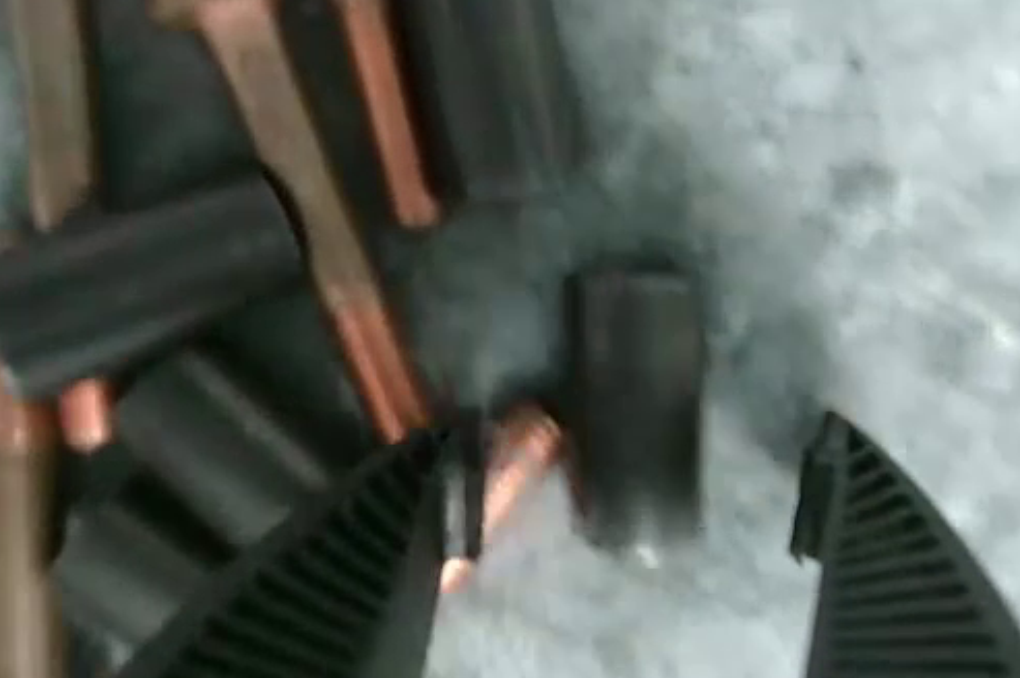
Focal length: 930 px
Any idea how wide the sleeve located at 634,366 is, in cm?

The sleeve located at 634,366: about 1.9 centimetres.

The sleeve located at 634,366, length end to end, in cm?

Approximately 3.6 centimetres.

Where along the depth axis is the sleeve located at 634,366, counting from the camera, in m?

Maybe 0.114 metres.

